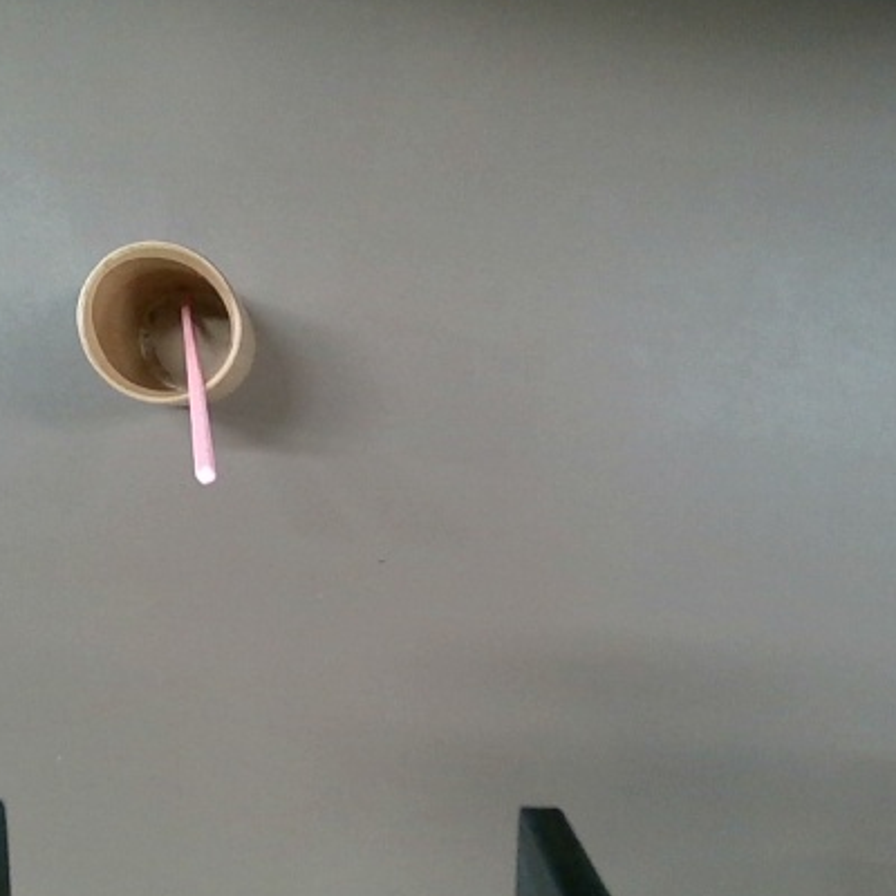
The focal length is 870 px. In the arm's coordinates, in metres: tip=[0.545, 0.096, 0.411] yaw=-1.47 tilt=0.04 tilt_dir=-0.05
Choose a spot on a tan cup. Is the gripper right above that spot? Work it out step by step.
Tan cup: pixel (135, 290)
Spot straight below the gripper: (302, 553)
Gap right in the picture ~ -0.090 m
Gap up in the picture ~ 0.159 m
Picture right, in the arm's axes = (cos(yaw), sin(yaw)) = (cos(-1.47), sin(-1.47)) = (0.101, -0.995)
Picture up, in the arm's axes = (-sin(yaw), cos(yaw)) = (0.995, 0.101)
Move = gap right * picture right + gap up * picture up = -0.090 * (0.101, -0.995) + 0.159 * (0.995, 0.101) = (0.149, 0.106) m
New position = tip + move = (0.545, 0.096) + (0.149, 0.106) = (0.694, 0.202) m
Distance to move = sqrt(0.149**2 + 0.106**2) = 0.183 m
Lined up (within 0.02 m)? 0.183 >= 0.02, so no
